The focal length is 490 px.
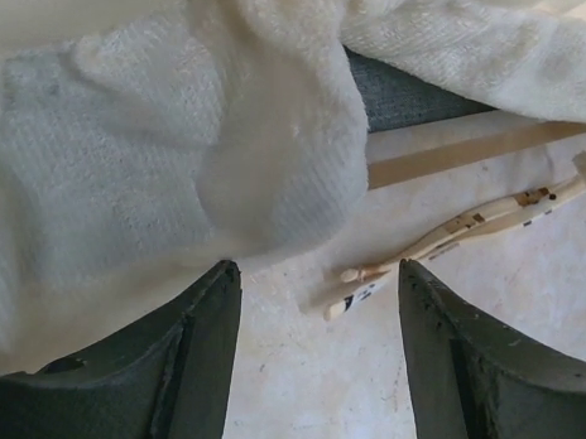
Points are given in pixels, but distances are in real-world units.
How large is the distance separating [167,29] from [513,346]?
0.308ft

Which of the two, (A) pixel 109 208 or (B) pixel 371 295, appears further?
(B) pixel 371 295

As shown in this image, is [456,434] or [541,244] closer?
[456,434]

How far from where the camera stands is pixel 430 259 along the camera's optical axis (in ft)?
0.979

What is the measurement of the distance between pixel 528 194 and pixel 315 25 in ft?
0.938

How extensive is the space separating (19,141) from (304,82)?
6.1cm

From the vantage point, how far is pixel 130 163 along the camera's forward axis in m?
0.120

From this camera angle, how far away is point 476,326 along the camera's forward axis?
0.312 ft

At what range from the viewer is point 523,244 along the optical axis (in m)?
0.331

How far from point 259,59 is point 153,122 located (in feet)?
0.097

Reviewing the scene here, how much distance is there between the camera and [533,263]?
33.4cm

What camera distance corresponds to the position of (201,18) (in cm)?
10.7

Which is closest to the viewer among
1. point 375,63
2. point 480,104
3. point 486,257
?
point 375,63

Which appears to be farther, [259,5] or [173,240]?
[173,240]

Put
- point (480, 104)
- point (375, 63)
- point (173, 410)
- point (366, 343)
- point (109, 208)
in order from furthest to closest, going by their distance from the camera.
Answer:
point (366, 343) > point (480, 104) > point (375, 63) > point (109, 208) > point (173, 410)

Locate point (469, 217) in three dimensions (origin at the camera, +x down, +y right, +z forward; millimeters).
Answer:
(-1, 113, 311)

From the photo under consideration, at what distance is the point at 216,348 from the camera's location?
116 mm

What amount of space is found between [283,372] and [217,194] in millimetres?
155

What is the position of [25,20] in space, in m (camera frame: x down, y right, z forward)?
(-0.037, -0.049, 0.092)

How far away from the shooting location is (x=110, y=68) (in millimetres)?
106

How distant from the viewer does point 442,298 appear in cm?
11.2

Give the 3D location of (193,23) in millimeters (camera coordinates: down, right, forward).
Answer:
(-43, -22, 108)

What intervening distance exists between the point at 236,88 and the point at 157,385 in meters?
0.069
